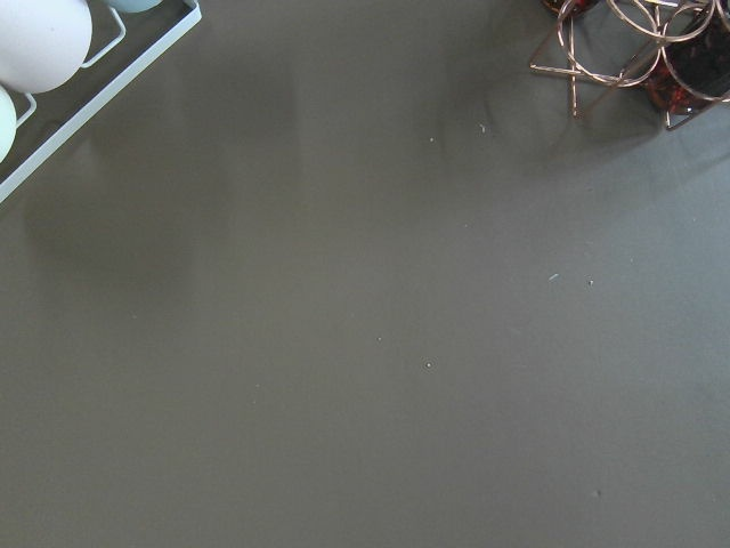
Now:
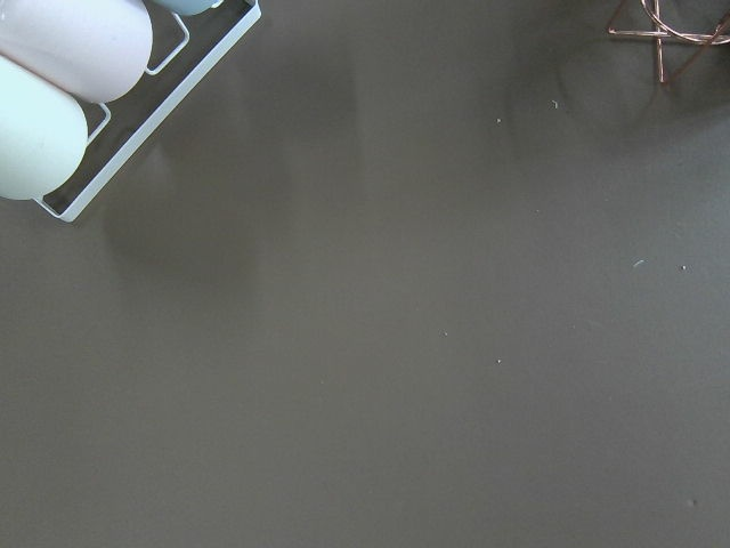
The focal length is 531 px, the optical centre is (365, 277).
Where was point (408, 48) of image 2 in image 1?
[348, 64]
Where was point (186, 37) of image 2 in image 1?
[122, 32]
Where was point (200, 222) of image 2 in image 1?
[131, 222]
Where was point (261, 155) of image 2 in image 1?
[198, 158]
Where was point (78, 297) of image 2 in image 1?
out of view
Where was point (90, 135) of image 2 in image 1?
[12, 125]
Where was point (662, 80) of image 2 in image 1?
[575, 113]
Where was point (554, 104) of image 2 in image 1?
[482, 128]
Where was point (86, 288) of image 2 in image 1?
[1, 287]
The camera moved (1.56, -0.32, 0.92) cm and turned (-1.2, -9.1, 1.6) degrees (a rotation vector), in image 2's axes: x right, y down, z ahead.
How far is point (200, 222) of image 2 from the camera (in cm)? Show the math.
In image 1: (131, 222)
Lens distortion: small
Without the rotation = (131, 222) rotated by (1.2, 9.1, -1.6) degrees = (224, 219)
Parallax in x = 224 - 200 = 24 px
Pixels from centre = 224 - 365 = -141 px
Depth = (focal length * move right - pixels from centre * move ahead) / parallax = (531 * 1.56 - (-141) * 0.92) / 24 = (828.36 - (-129.72)) / 24 = 958.08 / 24 = 39.9 cm
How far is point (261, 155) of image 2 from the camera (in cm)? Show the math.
In image 1: (198, 158)
Lens distortion: small
Without the rotation = (198, 158) rotated by (1.2, 9.1, -1.6) degrees = (283, 154)
Parallax in x = 283 - 261 = 22 px
Pixels from centre = 283 - 365 = -82 px
Depth = (focal length * move right - pixels from centre * move ahead) / parallax = (531 * 1.56 - (-82) * 0.92) / 22 = (828.36 - (-75.44)) / 22 = 903.8 / 22 = 41.1 cm
